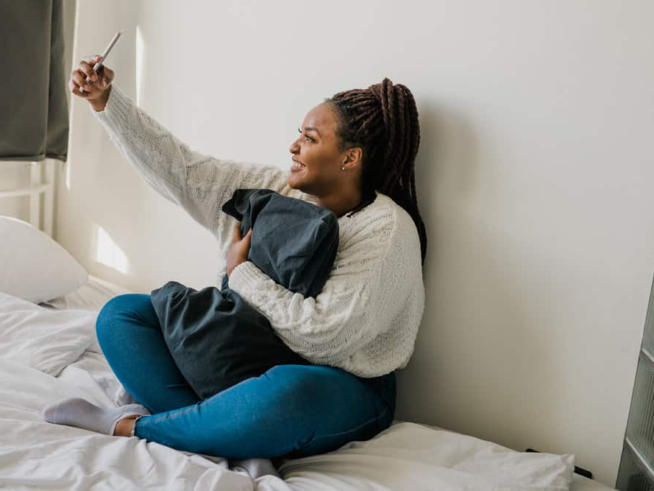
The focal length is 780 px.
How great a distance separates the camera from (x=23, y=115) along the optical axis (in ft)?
7.61

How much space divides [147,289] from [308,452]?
111 cm

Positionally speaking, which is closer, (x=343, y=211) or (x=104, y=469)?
(x=104, y=469)

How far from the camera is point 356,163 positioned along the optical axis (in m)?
1.66

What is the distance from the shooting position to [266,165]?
182cm

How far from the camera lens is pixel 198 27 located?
85.0 inches

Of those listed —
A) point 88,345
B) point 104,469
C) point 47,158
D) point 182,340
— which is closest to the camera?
point 104,469

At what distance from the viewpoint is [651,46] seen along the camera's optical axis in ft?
4.52

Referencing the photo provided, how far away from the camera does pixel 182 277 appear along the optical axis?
2298 mm

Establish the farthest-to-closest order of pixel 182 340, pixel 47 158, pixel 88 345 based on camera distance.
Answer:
pixel 47 158
pixel 88 345
pixel 182 340

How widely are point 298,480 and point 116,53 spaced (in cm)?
155

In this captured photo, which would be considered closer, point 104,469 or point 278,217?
point 104,469

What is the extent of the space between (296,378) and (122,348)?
1.33 feet

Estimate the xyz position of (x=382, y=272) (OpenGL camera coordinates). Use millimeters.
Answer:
(109, -53, -1524)

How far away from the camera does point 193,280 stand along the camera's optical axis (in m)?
2.26

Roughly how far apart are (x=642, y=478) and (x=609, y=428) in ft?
0.38

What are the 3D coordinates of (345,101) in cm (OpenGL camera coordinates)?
(4, 31, -167)

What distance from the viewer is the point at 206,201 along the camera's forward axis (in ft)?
5.83

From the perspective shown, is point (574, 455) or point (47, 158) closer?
point (574, 455)

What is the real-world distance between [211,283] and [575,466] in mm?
1095

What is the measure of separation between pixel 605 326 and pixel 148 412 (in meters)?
0.91

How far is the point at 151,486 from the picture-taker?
4.20 ft

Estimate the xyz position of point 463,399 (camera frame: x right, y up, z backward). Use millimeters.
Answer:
(301, -340, -1733)
